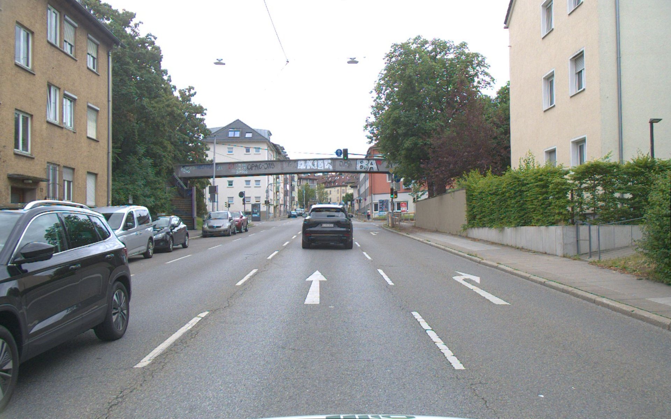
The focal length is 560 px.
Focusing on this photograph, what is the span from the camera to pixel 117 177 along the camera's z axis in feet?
108

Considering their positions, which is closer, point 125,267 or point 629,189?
point 125,267

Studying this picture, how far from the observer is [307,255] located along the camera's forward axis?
18.6 m

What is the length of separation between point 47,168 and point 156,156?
1810 centimetres

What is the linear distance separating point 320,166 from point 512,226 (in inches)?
1379

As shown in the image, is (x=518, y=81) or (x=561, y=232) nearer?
(x=561, y=232)

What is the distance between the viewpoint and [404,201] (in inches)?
3008

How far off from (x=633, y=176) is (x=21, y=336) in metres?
16.3

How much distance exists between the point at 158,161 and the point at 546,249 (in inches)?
1127

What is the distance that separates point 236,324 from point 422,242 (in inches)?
751

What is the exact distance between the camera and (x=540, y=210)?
1792 centimetres

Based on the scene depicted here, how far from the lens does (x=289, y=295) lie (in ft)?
33.1

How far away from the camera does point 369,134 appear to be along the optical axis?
44.2 metres

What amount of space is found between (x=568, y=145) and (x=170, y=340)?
18225mm

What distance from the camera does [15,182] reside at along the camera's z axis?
18646mm

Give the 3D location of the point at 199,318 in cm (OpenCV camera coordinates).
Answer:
(-200, 152, 798)

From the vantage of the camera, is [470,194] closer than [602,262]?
No

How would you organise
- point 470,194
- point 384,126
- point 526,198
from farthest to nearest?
point 384,126 → point 470,194 → point 526,198

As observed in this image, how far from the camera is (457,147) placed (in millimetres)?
31381

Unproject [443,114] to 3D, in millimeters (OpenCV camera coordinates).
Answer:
(6618, -5677, 36396)

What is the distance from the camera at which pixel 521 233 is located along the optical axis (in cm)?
1954

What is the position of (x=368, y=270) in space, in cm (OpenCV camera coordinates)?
(69, 154, 1421)

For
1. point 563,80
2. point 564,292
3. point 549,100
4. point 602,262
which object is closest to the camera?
point 564,292
